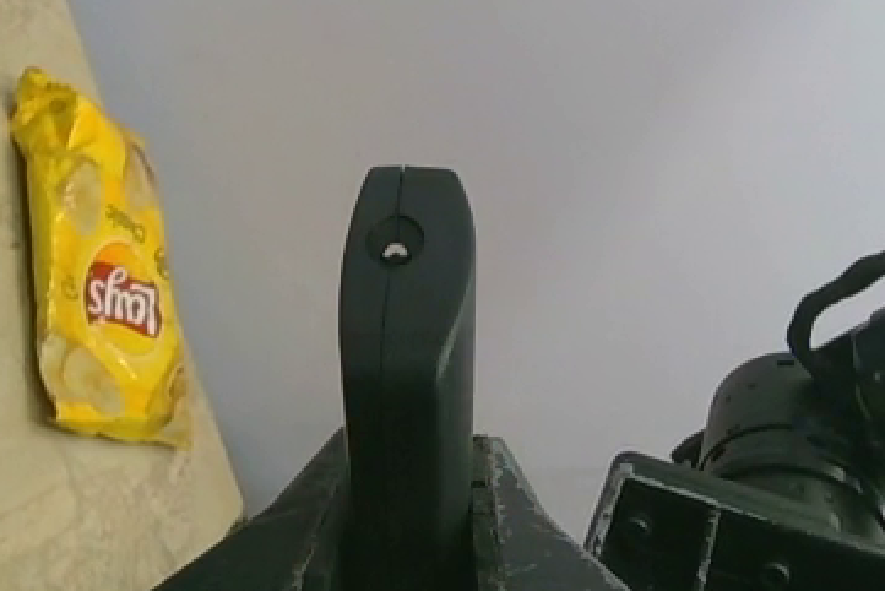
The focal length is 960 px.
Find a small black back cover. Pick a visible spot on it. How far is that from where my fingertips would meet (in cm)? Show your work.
Where the fingertips would meet: at (421, 445), depth ≈ 14.8 cm
Small black back cover: at (405, 285), depth ≈ 9.3 cm
Ahead = object depth − fingertip depth = 9.3 − 14.8 = -5.5 cm
Right of the fingertips ≈ 0.2 cm
Down from the fingertips ≈ -2.5 cm
Distance = √(ahead² + right² + down²) = √((-5.5)² + 0.2² + (-2.5)²) = 6.0 cm
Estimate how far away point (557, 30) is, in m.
0.753
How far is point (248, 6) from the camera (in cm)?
76.4
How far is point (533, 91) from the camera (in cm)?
76.1
